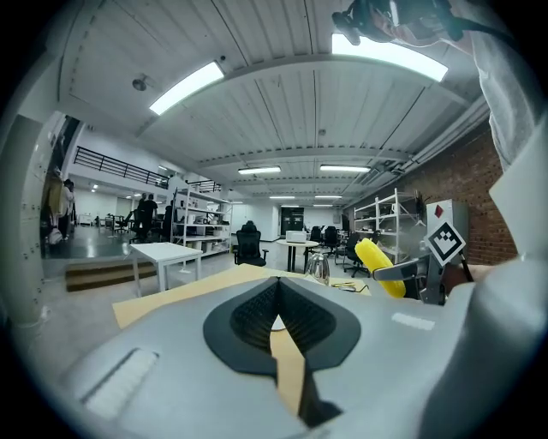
Of the two, the spot at x=229, y=153 and the spot at x=179, y=273, which is closest to the camera? The spot at x=179, y=273.
What depth does the camera see the spot at x=223, y=202 at? No need to be exact. 4.3 m.
For the spot at x=384, y=265 and the spot at x=254, y=211, whose distance to the camera is larger? The spot at x=254, y=211.
Looking at this photo, what's the depth of the spot at x=223, y=245? No need to be exact. 4.0 m.
How far from the camera would you say the spot at x=281, y=137 is? No need to be exact. 2.4 m.
